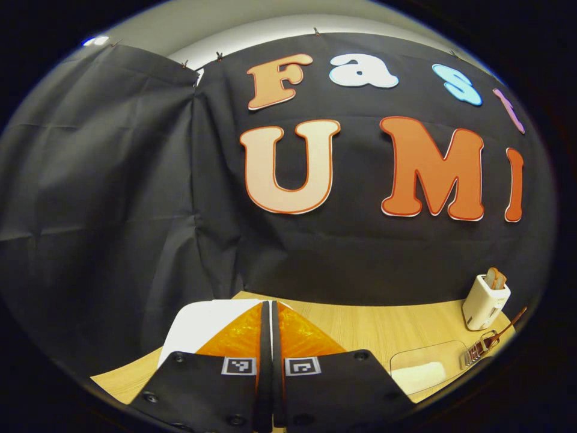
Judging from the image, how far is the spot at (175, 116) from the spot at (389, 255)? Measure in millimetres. 1017
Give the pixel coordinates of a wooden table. (364, 328)
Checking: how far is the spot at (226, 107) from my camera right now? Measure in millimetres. 668
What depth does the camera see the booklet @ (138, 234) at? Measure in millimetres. booklet not visible
